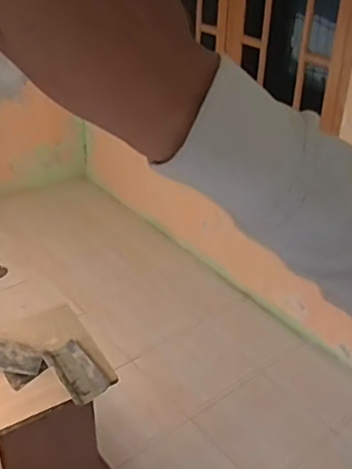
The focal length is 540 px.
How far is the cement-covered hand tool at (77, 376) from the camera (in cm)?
127.5
